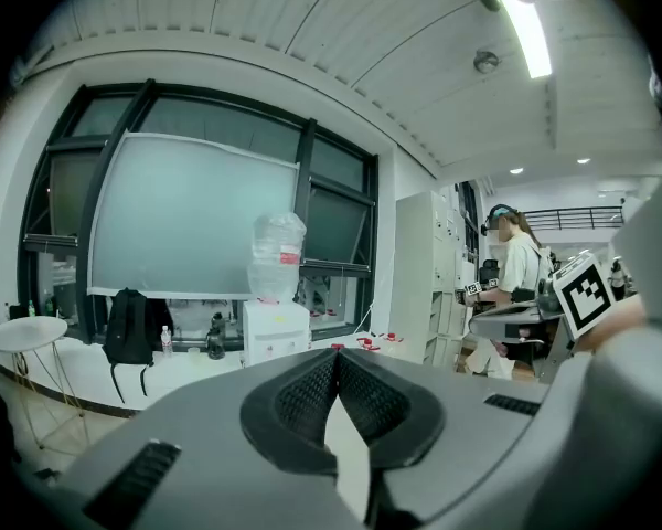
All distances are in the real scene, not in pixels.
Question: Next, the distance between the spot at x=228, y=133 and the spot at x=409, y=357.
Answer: Approx. 259.8cm.

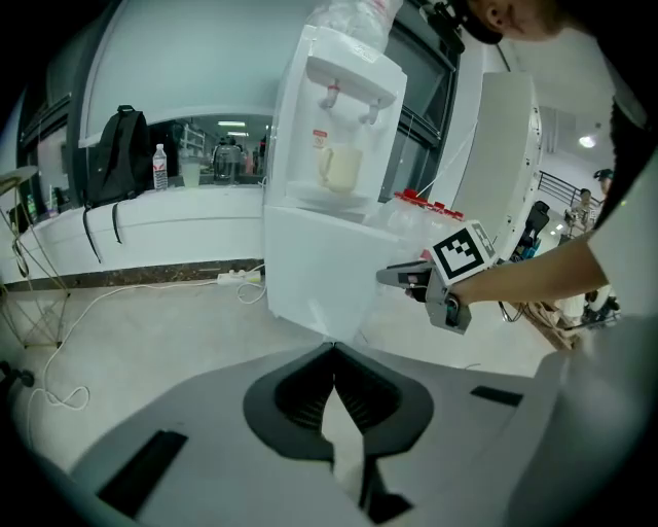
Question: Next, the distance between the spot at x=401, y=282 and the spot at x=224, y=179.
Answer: Approx. 78.3cm.

